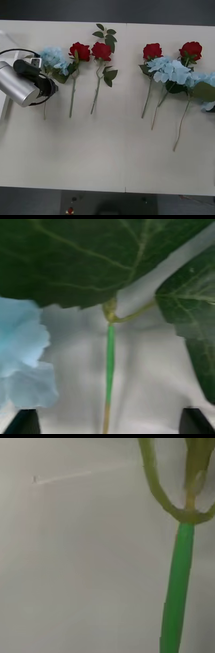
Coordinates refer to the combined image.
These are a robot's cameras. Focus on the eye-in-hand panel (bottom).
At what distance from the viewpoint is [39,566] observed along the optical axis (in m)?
0.117

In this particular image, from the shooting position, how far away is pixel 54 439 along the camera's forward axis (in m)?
0.111

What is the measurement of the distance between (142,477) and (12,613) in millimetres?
50

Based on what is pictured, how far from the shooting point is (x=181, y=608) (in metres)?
0.114

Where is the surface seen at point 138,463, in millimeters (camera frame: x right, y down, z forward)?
(8, -22, 110)

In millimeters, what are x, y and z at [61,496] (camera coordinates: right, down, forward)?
(-12, -13, 113)

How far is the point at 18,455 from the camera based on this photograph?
11.3 centimetres

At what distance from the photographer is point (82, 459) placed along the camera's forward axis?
4.38 inches

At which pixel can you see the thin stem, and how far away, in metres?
(175, 605), 0.114 metres

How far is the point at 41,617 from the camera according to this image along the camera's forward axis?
119 mm

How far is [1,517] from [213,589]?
59 mm

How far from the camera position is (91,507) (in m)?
0.113

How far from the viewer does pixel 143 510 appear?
11.1 centimetres
